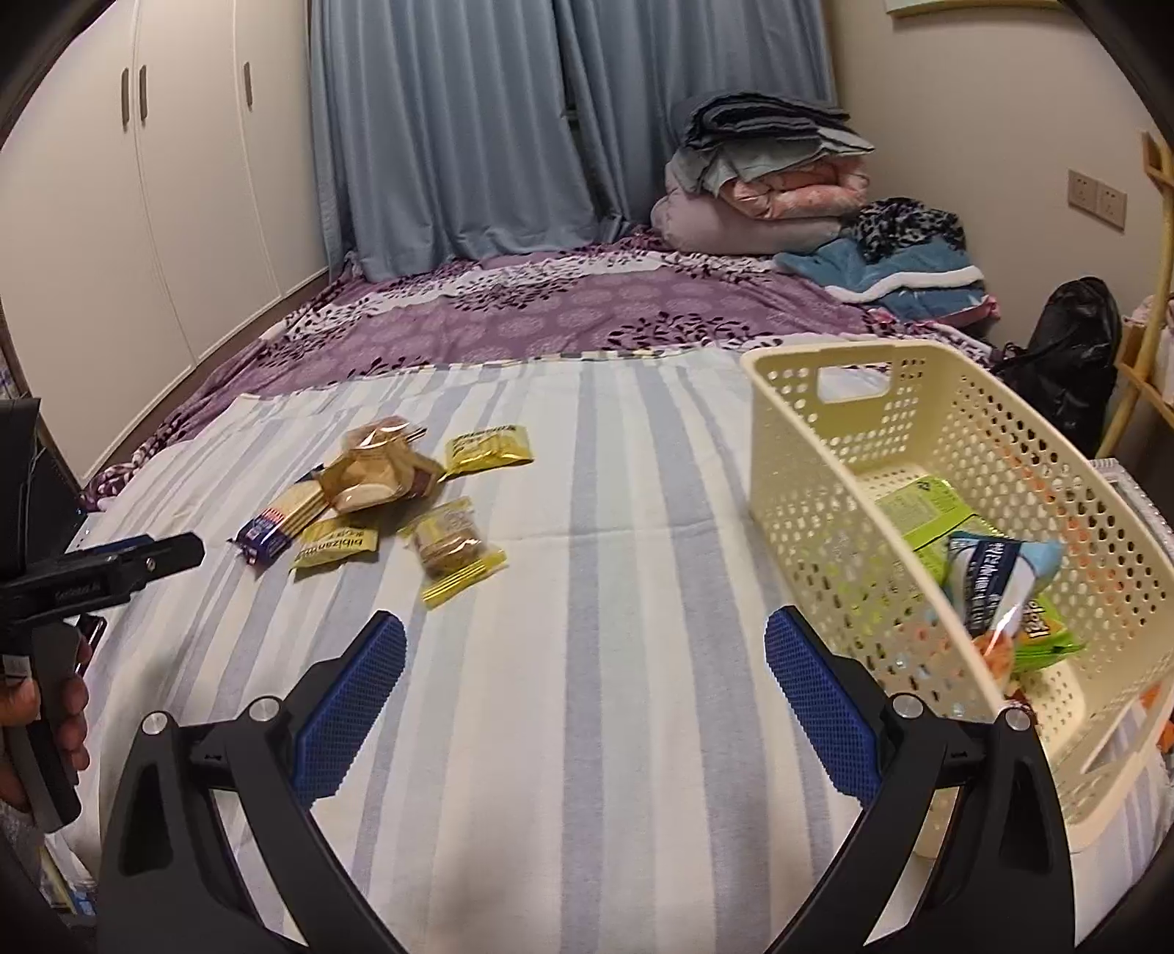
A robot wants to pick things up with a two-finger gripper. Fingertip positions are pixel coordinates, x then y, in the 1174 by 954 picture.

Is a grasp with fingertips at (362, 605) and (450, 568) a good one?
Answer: No

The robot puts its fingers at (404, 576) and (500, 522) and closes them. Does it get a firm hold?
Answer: Yes

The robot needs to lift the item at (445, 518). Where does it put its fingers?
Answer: [[409, 569], [495, 531]]

